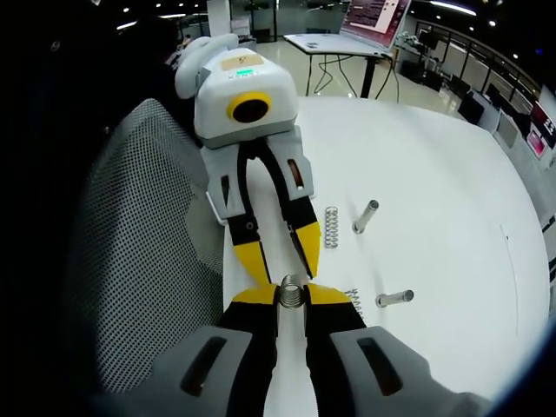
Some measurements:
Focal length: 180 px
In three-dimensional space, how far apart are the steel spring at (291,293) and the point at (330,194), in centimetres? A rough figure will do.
17 centimetres
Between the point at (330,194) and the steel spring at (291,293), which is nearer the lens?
The steel spring at (291,293)
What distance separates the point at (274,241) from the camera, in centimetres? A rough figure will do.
22 centimetres
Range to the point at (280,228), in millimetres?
227 millimetres
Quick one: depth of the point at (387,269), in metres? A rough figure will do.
0.19 metres
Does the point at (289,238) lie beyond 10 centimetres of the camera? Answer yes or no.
Yes
